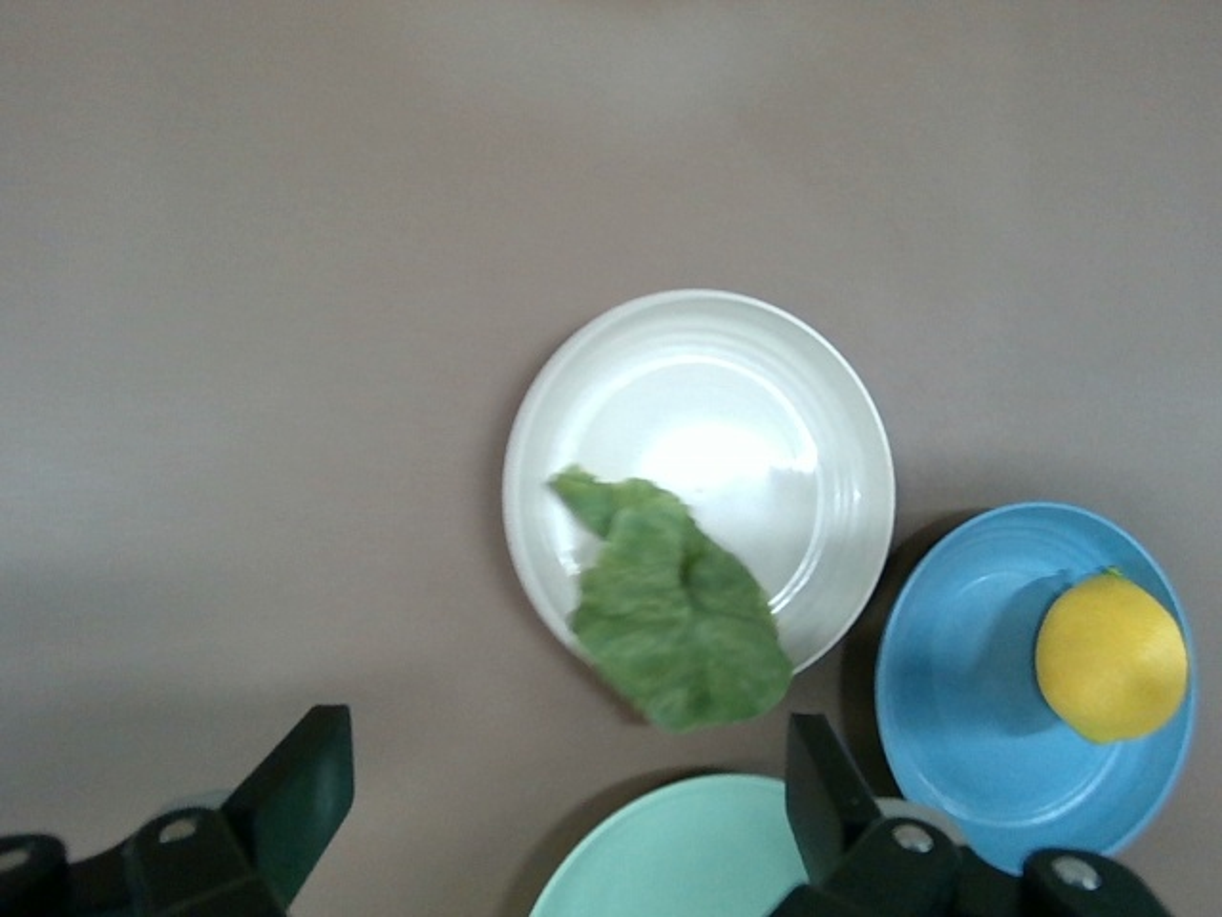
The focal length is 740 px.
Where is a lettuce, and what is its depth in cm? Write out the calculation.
Location: (673, 619)
Opposite edges: (590, 662), (714, 542)
Apparent size = √((714 - 590)² + (662 - 542)²) = 173 px
Real size ≈ 8.3 cm
Distance from the camera = focal length · real size / apparent size = 740 · 8.3 / 173 = 35.5 cm
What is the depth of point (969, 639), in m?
0.393
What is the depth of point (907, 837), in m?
0.104
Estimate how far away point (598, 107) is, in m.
0.381
